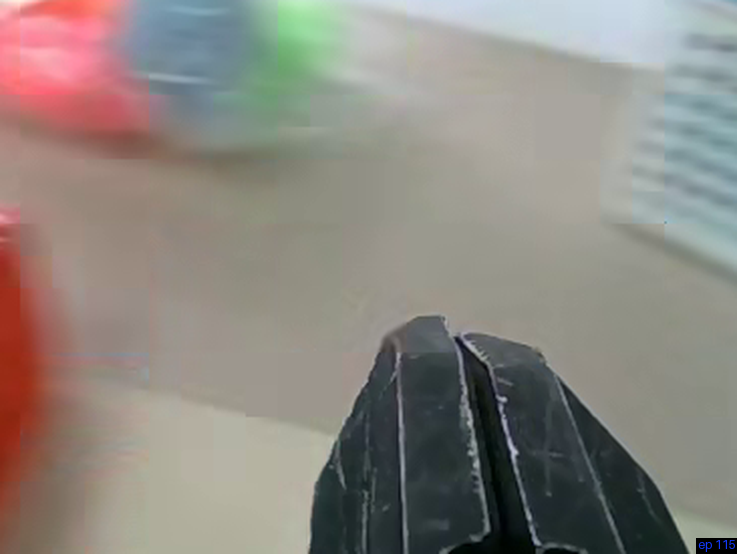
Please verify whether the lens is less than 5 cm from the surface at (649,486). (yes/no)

no

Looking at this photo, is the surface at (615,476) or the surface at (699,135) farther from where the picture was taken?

surface at (699,135)

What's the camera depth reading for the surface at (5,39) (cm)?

35.3

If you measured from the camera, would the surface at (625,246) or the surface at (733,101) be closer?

surface at (733,101)

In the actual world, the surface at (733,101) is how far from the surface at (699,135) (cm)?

2.0

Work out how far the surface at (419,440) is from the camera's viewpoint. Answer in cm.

6.8

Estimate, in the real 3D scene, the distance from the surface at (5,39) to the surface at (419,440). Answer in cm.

34.8

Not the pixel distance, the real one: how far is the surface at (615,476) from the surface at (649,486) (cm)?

0.3

